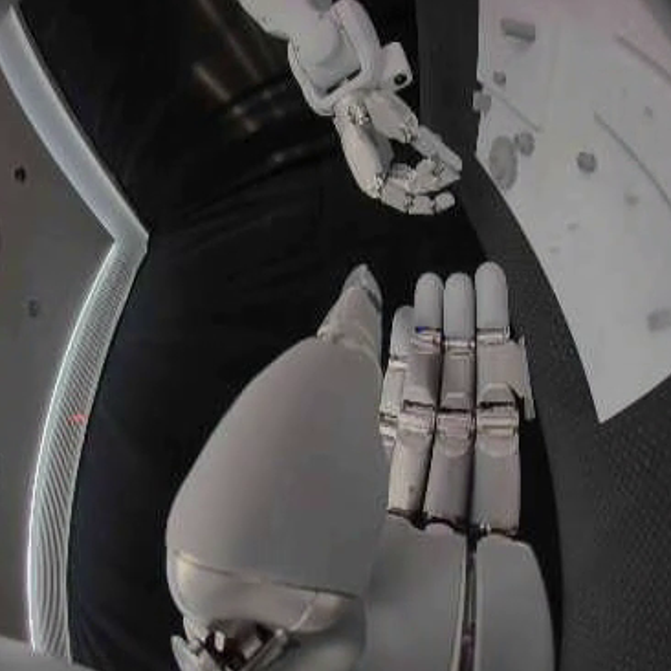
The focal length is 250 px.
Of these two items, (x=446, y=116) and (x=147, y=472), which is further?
(x=147, y=472)

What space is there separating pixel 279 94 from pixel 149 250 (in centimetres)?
128.3

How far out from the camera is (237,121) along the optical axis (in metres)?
1.117

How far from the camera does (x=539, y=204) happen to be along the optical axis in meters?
0.214

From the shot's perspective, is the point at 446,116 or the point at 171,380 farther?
the point at 171,380

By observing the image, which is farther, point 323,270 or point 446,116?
point 323,270

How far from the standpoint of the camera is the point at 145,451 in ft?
2.858

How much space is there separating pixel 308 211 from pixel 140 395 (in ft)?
3.698

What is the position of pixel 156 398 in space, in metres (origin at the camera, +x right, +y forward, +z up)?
(-0.847, 0.989, -0.223)

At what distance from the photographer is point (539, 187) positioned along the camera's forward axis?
0.680 feet

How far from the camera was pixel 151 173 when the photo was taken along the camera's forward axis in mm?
1215

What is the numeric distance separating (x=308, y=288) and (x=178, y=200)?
1173 mm

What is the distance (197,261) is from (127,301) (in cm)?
67.7

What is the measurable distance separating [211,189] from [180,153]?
0.277 metres

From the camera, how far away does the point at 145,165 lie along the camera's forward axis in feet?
3.831

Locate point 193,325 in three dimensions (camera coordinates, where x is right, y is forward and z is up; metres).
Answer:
(-0.681, 1.092, 0.049)

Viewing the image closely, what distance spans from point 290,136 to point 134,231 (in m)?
1.193

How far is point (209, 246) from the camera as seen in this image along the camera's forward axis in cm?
129.2

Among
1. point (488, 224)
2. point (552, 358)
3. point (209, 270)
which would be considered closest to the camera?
point (552, 358)

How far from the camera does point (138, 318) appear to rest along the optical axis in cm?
127.5

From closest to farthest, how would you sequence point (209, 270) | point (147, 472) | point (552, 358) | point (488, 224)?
point (552, 358) → point (488, 224) → point (147, 472) → point (209, 270)

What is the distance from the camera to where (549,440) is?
231 millimetres

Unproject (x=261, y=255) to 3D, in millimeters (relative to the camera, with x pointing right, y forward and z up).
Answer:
(-346, 1130, 303)
